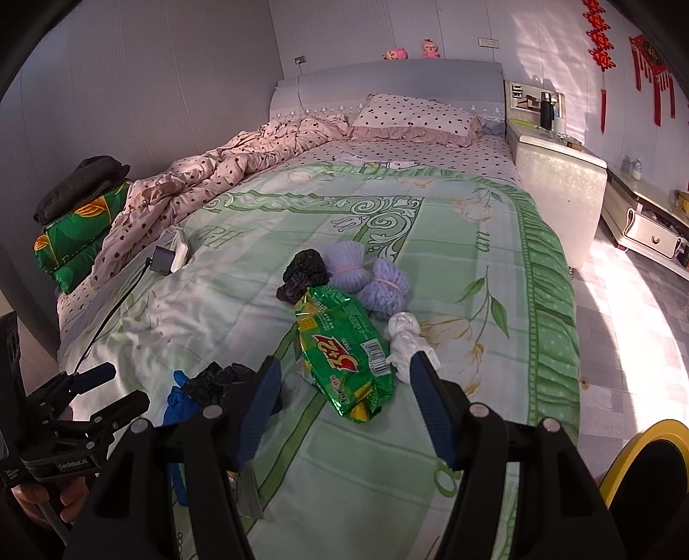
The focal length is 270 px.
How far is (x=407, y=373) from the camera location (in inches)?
9.88

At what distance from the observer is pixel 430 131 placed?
1211 mm

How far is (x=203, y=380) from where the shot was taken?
27.0 centimetres

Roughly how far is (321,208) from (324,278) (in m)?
0.307

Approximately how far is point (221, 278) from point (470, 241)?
1.511ft

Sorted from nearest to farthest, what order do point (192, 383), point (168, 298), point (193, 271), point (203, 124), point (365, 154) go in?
point (192, 383), point (168, 298), point (193, 271), point (365, 154), point (203, 124)

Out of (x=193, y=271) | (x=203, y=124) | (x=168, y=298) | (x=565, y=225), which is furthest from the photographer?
(x=203, y=124)

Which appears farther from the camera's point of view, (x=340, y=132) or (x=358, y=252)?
(x=340, y=132)

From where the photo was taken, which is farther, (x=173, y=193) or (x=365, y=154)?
(x=365, y=154)

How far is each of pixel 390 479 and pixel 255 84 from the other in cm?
273.0

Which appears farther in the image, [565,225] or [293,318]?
[565,225]

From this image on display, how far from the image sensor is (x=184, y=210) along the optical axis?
0.906 m

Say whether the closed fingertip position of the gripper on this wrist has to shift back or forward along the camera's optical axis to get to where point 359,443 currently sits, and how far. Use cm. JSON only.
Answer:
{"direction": "forward", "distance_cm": 8.7}

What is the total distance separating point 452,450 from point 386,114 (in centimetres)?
173.2

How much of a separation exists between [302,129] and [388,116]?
0.558 m

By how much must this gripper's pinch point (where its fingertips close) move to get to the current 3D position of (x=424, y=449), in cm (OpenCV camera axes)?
(7.0, 10.2, 6.9)

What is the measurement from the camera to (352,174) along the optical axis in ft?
2.552

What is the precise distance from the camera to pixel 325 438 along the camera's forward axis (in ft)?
0.738

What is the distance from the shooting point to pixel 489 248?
15.13 inches

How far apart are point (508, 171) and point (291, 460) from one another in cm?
109.9

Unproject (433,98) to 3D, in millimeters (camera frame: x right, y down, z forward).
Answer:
(602, -1327, 1359)

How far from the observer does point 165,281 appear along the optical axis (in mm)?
487

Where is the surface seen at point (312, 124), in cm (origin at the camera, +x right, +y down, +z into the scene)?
(-21.1, -110.7, 146.9)

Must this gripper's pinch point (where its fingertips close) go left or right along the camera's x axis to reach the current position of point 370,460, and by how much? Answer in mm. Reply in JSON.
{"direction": "right", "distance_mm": 22}

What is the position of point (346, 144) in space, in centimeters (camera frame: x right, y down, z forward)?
(1.0, -85.7, 135.8)

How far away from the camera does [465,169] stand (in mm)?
851

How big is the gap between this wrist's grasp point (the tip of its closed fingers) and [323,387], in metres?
0.106
